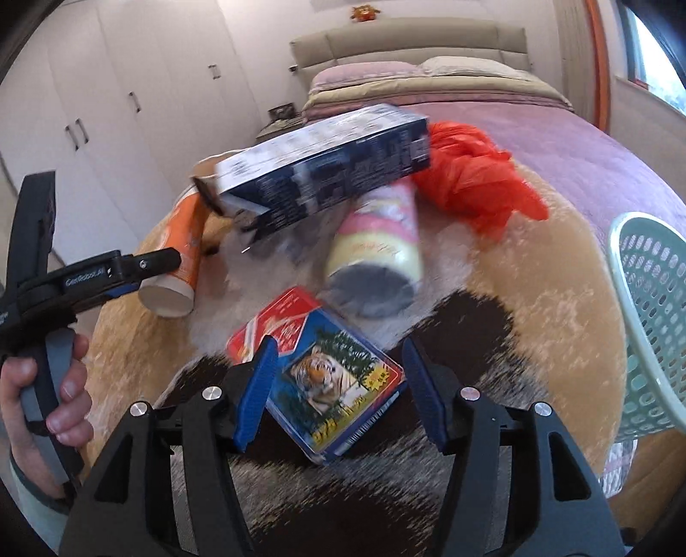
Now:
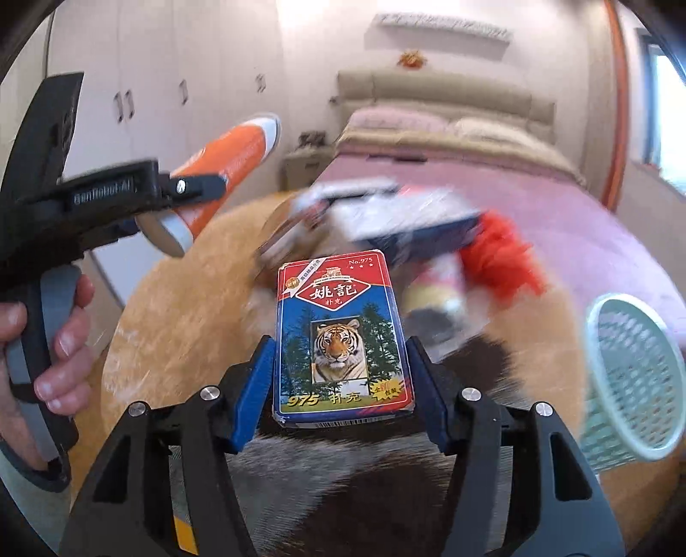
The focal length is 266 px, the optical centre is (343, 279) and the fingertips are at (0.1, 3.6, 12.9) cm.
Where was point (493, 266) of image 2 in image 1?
[466, 190]
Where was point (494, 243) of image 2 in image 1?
[463, 158]
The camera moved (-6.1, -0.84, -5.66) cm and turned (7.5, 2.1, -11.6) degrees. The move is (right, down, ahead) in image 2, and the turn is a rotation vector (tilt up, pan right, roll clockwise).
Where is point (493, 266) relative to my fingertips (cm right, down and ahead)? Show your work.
Match in image 1: (466, 190)
Lens distortion: too large to triangulate
Depth ≈ 23.3 cm
Right of the camera ≈ 14.9 cm
Down from the camera ≈ -1.3 cm
Offset = (right, down, depth) − fingertips = (14.9, -1.3, 23.3) − (0.1, 3.6, 12.9) = (14.8, -4.9, 10.4) cm
Between the fingers? no
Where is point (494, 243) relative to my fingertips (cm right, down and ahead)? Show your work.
Match in image 1: (463, 158)
Lens distortion: too large to triangulate
Depth ≈ 23.6 cm
Right of the camera ≈ 15.4 cm
Down from the camera ≈ -3.6 cm
Offset = (right, down, depth) − fingertips = (15.4, -3.6, 23.6) − (0.1, 3.6, 12.9) = (15.3, -7.2, 10.7) cm
Between the fingers? no
